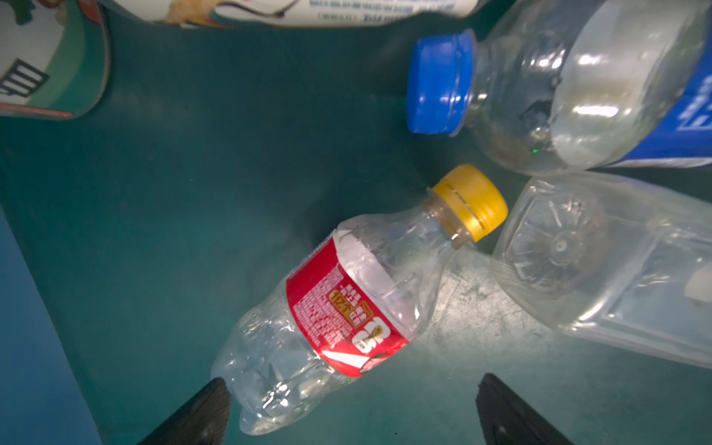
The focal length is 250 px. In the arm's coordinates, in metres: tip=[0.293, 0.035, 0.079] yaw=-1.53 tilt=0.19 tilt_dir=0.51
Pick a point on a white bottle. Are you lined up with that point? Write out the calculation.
White bottle: at (347, 309)
Going straight down, the gripper lands at: (351, 362)
Gap right in the picture ≈ -0.002 m
Gap up in the picture ≈ 0.022 m
Picture right, in the arm's axes = (cos(yaw), sin(yaw)) = (cos(-1.53), sin(-1.53)) = (0.041, -0.999)
Picture up, in the arm's axes = (-sin(yaw), cos(yaw)) = (0.999, 0.041)
Move = gap right * picture right + gap up * picture up = -0.002 * (0.041, -0.999) + 0.022 * (0.999, 0.041) = (0.022, 0.003) m
Target = tip + move = (0.293, 0.035) + (0.022, 0.003) = (0.315, 0.038) m
Length of the move = sqrt(0.022^2 + 0.003^2) = 0.022 m
Lined up (within 0.02 m)? 0.022 >= 0.02, so no
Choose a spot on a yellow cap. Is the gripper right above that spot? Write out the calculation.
Yellow cap: at (468, 192)
Going straight down, the gripper lands at: (351, 362)
Gap right in the picture ≈ 0.044 m
Gap up in the picture ≈ 0.065 m
Picture right, in the arm's axes = (cos(yaw), sin(yaw)) = (cos(-1.53), sin(-1.53)) = (0.041, -0.999)
Picture up, in the arm's axes = (-sin(yaw), cos(yaw)) = (0.999, 0.041)
Move = gap right * picture right + gap up * picture up = 0.044 * (0.041, -0.999) + 0.065 * (0.999, 0.041) = (0.067, -0.041) m
Target = tip + move = (0.293, 0.035) + (0.067, -0.041) = (0.360, -0.006) m
Length of the move = sqrt(0.067^2 + (-0.041)^2) = 0.079 m
Lined up (within 0.02 m)? 0.079 >= 0.02, so no
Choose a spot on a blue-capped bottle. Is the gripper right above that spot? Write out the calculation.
Blue-capped bottle: at (582, 88)
Going straight down, the gripper lands at: (351, 362)
Gap right in the picture ≈ 0.069 m
Gap up in the picture ≈ 0.096 m
Picture right, in the arm's axes = (cos(yaw), sin(yaw)) = (cos(-1.53), sin(-1.53)) = (0.041, -0.999)
Picture up, in the arm's axes = (-sin(yaw), cos(yaw)) = (0.999, 0.041)
Move = gap right * picture right + gap up * picture up = 0.069 * (0.041, -0.999) + 0.096 * (0.999, 0.041) = (0.099, -0.065) m
Target = tip + move = (0.293, 0.035) + (0.099, -0.065) = (0.392, -0.030) m
Length of the move = sqrt(0.099^2 + (-0.065)^2) = 0.118 m
Lined up (within 0.02 m)? 0.118 >= 0.02, so no
